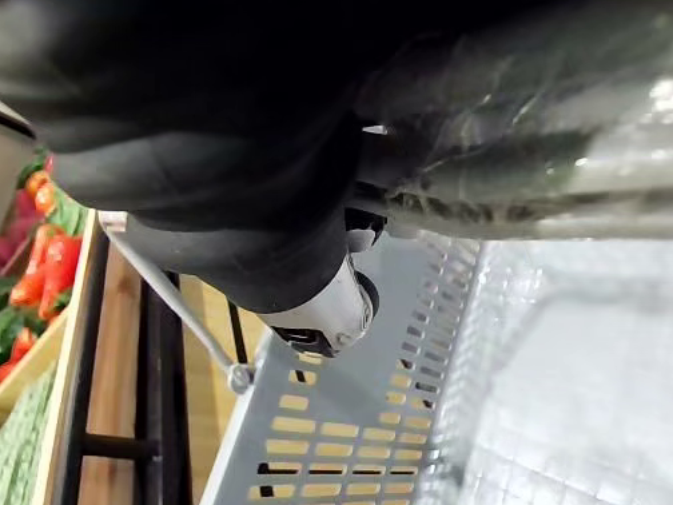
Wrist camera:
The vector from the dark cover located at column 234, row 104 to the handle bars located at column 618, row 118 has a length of 5.2 cm.
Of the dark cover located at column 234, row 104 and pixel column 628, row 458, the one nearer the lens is the dark cover located at column 234, row 104.
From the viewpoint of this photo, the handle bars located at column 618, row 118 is 5.6 cm away.
